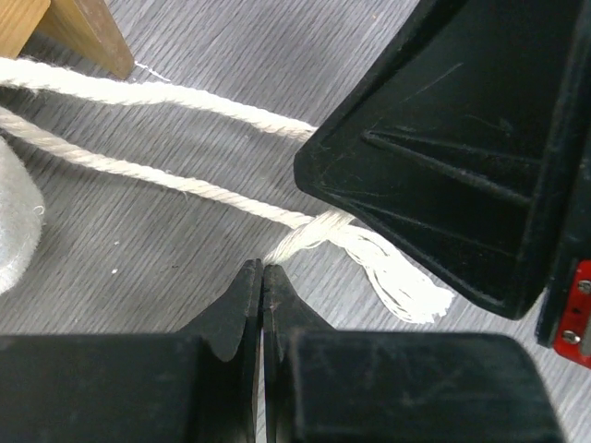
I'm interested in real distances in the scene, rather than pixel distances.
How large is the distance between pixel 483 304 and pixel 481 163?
0.03 meters

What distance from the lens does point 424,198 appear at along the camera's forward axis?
9.9cm

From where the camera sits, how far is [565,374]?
0.630 ft

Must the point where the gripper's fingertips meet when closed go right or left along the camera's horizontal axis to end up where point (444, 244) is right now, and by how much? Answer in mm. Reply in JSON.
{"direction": "right", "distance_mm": 48}

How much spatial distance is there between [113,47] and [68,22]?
1.6 centimetres

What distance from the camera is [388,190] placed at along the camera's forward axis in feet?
0.35

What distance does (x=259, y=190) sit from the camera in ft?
0.56

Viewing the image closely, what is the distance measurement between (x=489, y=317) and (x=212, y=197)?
136 millimetres

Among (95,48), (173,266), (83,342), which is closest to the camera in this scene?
(83,342)

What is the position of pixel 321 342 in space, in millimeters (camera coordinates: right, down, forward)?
(2, 10, 34)

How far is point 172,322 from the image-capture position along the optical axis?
16.2cm

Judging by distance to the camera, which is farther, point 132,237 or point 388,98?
point 132,237

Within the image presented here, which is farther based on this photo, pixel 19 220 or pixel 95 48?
pixel 95 48

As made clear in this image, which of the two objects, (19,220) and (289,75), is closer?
(19,220)

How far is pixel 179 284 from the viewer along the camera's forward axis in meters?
0.16

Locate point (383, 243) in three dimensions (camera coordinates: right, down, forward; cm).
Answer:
(3.7, 0.9, 17.4)

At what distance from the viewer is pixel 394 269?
0.18 meters

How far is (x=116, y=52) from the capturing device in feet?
0.47

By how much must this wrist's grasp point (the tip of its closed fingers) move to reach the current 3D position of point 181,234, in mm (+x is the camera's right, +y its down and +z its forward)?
(-35, -13, 16)

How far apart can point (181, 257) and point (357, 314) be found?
0.262 ft

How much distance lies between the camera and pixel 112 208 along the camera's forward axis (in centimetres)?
16.0

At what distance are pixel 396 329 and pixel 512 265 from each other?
4.06 inches

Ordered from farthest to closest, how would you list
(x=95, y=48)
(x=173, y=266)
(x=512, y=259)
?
1. (x=173, y=266)
2. (x=95, y=48)
3. (x=512, y=259)

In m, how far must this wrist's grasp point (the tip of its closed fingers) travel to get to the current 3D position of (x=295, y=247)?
0.02

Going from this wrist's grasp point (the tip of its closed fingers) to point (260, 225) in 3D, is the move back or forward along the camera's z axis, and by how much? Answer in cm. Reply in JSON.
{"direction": "forward", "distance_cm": 2.2}

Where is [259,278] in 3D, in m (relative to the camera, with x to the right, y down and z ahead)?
(-0.011, 0.018, 0.125)

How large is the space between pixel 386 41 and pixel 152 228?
0.13 m
